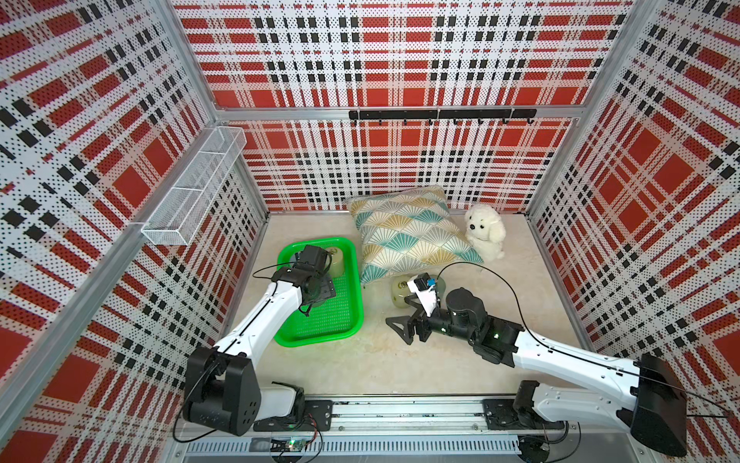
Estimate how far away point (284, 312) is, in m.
0.537
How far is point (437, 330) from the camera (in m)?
0.639
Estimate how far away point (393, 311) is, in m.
0.951
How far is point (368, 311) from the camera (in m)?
0.937
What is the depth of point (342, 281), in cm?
102.4
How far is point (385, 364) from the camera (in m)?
0.847
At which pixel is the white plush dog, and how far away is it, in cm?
(485, 228), 93.7 cm
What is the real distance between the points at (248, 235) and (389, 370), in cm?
78.2
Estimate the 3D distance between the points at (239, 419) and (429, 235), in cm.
70.7
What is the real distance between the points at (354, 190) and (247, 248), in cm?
50.6
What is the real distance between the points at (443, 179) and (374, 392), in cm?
82.9
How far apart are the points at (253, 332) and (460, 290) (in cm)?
39.5
